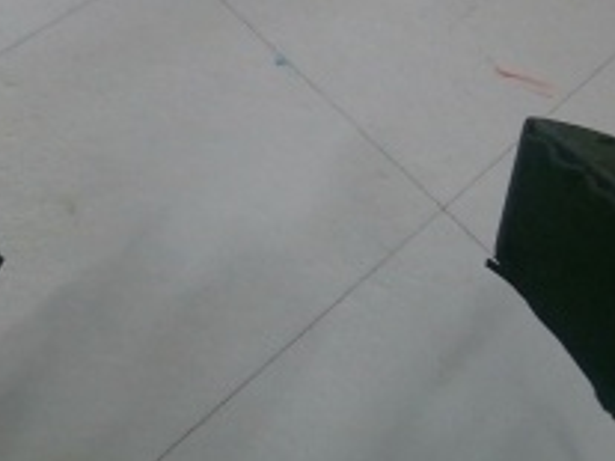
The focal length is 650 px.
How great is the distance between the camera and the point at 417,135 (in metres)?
0.151

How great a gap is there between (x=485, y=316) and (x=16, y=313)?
0.092m

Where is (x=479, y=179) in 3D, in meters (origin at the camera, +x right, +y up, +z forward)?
(0.037, 0.011, 0.149)

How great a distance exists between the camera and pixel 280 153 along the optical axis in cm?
14.2

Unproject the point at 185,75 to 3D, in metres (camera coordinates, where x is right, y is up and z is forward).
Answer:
(-0.028, 0.036, 0.146)

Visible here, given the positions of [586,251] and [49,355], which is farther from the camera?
[49,355]

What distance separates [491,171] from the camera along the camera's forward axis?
15.0 cm

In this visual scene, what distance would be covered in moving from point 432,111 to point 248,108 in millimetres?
43

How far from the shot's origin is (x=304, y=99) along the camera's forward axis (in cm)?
14.9

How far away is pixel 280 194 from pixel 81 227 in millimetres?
42

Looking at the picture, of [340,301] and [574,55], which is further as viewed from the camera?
[574,55]

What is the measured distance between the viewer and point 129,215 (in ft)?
0.425

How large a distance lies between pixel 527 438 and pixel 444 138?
0.065 m

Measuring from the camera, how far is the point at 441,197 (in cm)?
14.5

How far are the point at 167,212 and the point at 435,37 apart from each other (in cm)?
8.0

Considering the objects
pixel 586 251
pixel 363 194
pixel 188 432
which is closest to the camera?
pixel 586 251

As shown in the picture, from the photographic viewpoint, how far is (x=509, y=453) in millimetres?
125

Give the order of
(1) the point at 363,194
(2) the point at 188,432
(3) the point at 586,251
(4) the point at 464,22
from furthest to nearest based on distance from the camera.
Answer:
(4) the point at 464,22
(1) the point at 363,194
(2) the point at 188,432
(3) the point at 586,251

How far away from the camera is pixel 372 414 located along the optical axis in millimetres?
123

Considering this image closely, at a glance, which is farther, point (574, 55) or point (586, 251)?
point (574, 55)

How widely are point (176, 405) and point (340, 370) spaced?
0.031 metres

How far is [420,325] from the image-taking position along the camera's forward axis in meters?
0.132

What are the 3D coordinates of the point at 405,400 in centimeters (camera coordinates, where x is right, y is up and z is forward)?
(1.8, -3.1, 12.5)
